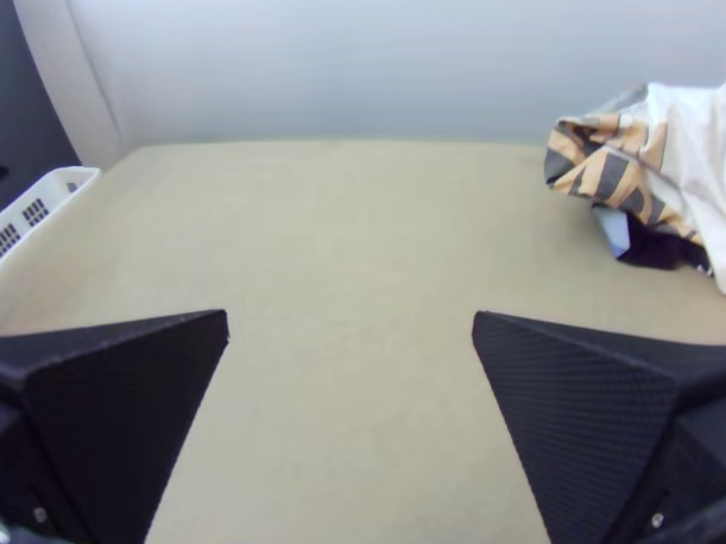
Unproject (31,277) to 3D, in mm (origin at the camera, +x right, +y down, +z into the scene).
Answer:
(-577, 32, 542)

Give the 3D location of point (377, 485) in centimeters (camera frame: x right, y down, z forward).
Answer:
(1.0, 14.0, 24.1)

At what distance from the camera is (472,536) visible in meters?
0.201

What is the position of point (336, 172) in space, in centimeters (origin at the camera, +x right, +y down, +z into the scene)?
(-3.5, -13.4, 54.2)

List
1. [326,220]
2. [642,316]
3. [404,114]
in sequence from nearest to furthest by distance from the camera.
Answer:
[642,316], [326,220], [404,114]

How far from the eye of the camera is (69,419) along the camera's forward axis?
0.159ft

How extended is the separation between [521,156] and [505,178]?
0.057 m

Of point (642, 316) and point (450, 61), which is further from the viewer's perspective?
point (450, 61)

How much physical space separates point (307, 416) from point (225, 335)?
0.670ft

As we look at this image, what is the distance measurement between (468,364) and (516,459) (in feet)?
0.275

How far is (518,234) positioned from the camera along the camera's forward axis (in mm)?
376

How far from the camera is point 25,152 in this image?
1.237 meters

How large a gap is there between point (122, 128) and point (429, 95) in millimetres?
1057

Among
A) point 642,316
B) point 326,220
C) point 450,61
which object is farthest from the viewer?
point 450,61

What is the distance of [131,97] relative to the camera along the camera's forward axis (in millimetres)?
997

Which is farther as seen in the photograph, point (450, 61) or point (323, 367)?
point (450, 61)

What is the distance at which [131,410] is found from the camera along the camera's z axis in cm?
6.5

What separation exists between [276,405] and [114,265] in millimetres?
365

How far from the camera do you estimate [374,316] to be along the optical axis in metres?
0.347

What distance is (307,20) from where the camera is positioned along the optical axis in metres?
0.616

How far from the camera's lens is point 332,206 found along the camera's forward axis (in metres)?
0.485

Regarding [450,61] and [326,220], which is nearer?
[326,220]

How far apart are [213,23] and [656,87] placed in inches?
31.67
